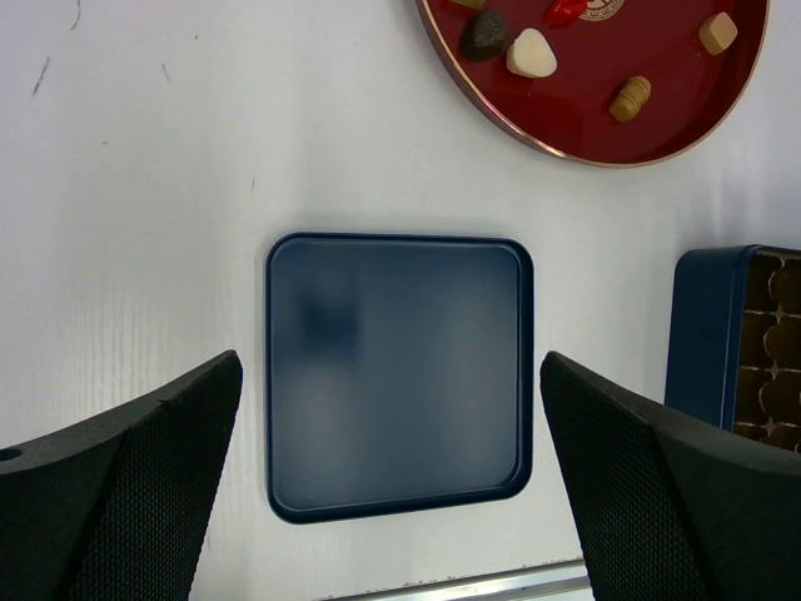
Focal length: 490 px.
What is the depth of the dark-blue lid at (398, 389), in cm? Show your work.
Physical span ≈ 18.8 cm
Endpoints: (398, 236), (398, 512)
Apparent span = 512 - 236 = 276 px
Distance from the camera = focal length * physical span / apparent span = 490 * 18.8 / 276 = 33.4 cm
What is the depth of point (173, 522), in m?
0.104
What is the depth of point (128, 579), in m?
0.087
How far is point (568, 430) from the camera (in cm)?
12.8
